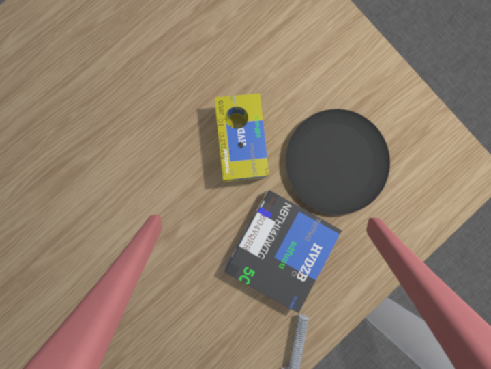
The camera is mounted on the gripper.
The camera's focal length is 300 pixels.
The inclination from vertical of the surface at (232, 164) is 90°.
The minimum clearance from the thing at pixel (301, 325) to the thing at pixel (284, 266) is 0.8 cm.
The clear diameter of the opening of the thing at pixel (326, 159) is 15.6 cm.
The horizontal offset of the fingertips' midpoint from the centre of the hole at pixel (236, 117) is 12.2 cm.
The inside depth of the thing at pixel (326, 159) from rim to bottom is 1.5 cm.
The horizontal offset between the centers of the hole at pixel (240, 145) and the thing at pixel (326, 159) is 14.7 cm.
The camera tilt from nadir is 4°.
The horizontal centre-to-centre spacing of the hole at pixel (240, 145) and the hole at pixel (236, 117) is 3.8 cm.
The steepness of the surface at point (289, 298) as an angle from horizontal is 0°.
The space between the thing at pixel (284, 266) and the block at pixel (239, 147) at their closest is 1.9 cm.
